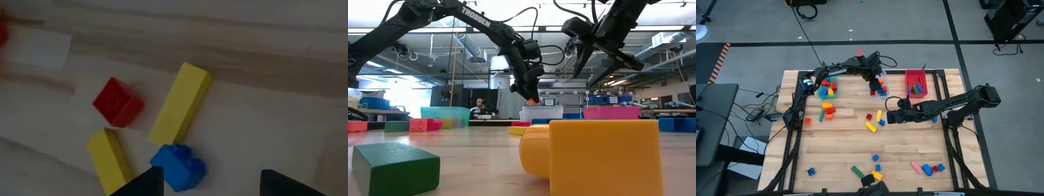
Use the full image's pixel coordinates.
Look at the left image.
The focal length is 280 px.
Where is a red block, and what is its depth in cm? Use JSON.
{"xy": [117, 102], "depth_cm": 24.3}
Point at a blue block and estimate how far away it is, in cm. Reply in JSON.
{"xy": [179, 165], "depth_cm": 20.1}
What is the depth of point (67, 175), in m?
0.287
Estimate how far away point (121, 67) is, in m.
0.273
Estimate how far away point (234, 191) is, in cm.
21.6
